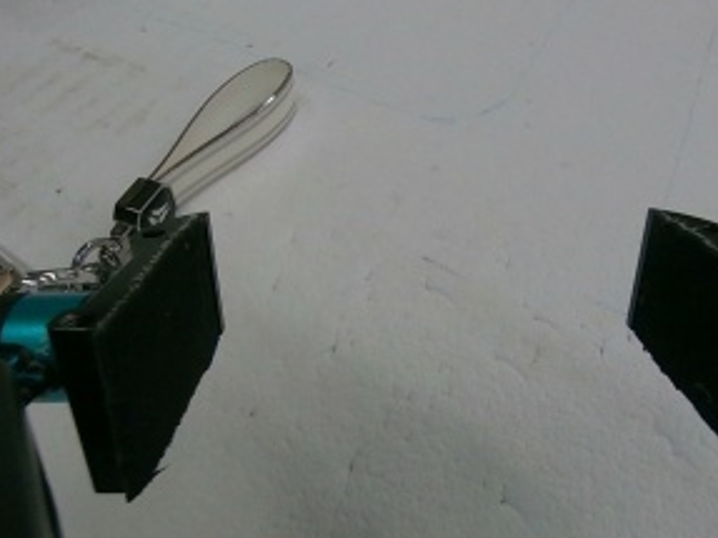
**What's the spatial distance between the point at (691, 426) and the point at (589, 469), in centimetres? Spell it out.**
Three centimetres.

**the depth at the point at (644, 511), in centimetres? Spell it out.**
Thirteen centimetres.

**dist the point at (193, 494) to the point at (424, 469), in centimetres? Spell it out.**
Six centimetres.

**Next: depth of the point at (589, 469) minus depth of the point at (138, 281). In centimetres, please. Spell it out.**
Five centimetres.

**what is distance of the point at (193, 494) to the camera
In centimetres, please. Spell it out.**
Thirteen centimetres.

**What's the camera's distance to the point at (691, 426), in centimetres? Spell it out.**
Fourteen centimetres.

**Based on this photo, what's the distance between the point at (486, 156) and the point at (644, 511), in centimetres? Spell it out.**
Thirteen centimetres.

